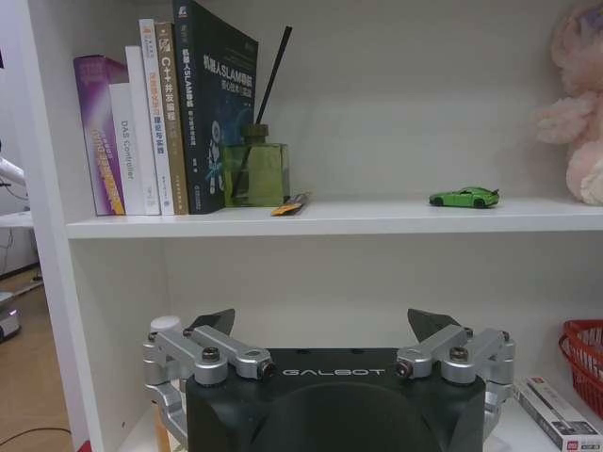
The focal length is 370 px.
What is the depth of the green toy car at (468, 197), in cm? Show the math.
True size ≈ 8.1 cm
Edge pixels: (429, 197), (498, 197)
Apparent size = 498 - 429 = 69 px
Distance from the camera = focal length × true size / apparent size = 370 × 8.1 / 69 = 43.4 cm
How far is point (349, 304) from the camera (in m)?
0.689
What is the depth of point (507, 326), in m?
0.672
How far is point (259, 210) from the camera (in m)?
0.505
